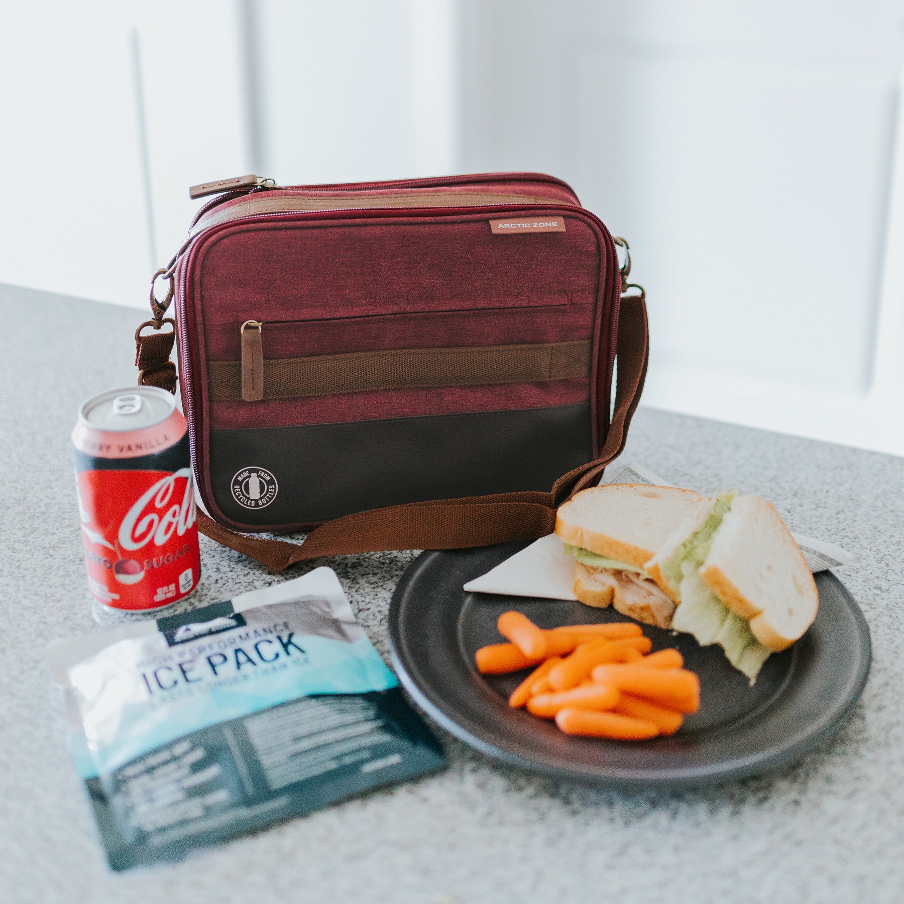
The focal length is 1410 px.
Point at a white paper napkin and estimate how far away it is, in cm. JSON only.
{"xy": [559, 565], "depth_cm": 80.1}
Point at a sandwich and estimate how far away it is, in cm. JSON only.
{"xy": [691, 565], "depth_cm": 72.0}
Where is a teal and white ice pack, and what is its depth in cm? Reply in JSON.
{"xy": [232, 717], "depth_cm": 67.3}
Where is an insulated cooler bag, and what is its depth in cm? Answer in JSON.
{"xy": [396, 358], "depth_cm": 85.7}
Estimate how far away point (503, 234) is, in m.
0.849
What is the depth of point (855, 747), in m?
0.677
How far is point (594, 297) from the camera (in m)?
0.885
